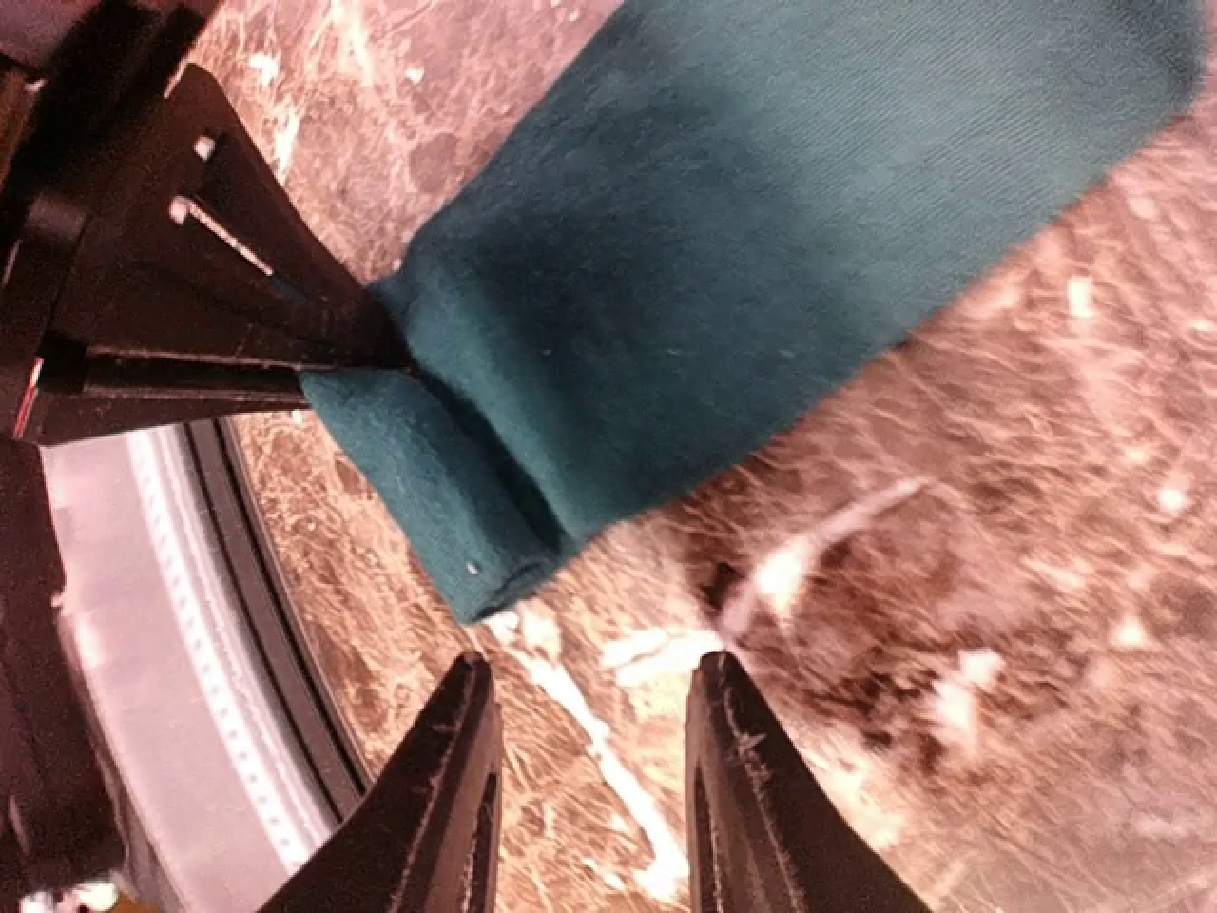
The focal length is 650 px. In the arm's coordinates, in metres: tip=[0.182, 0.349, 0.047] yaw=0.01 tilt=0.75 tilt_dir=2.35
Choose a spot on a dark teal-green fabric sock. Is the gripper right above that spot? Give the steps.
Dark teal-green fabric sock: at (757, 185)
Where the gripper would land: (715, 610)
Offset right in the picture ≈ 0.009 m
Offset up in the picture ≈ 0.072 m
Picture right, in the arm's axes = (cos(yaw), sin(yaw)) = (cos(0.01), sin(0.01)) = (1.000, 0.010)
Picture up, in the arm's axes = (-sin(yaw), cos(yaw)) = (-0.010, 1.000)
Move = offset right · picture right + offset up · picture up = 0.009 · (1.000, 0.010) + 0.072 · (-0.010, 1.000) = (0.008, 0.072) m
New position = tip + move = (0.182, 0.349) + (0.008, 0.072) = (0.190, 0.421) m
Distance to move = √(0.008² + 0.072²) = 0.072 m
Lined up (within 0.02 m)? 0.072 ≥ 0.02, so no
